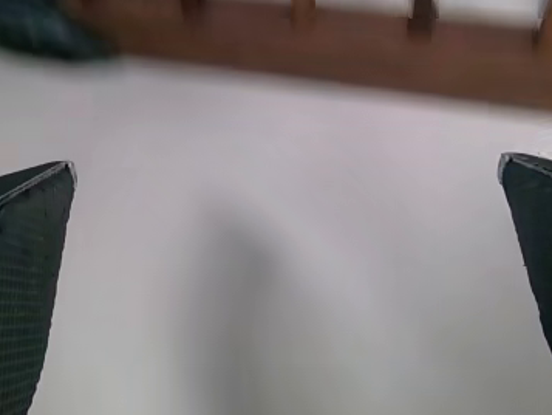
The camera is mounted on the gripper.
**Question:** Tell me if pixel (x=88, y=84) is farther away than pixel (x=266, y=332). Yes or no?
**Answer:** yes

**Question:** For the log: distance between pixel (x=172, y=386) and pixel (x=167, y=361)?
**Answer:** about 0.6 centimeters

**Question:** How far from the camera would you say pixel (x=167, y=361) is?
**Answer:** about 15.0 centimeters

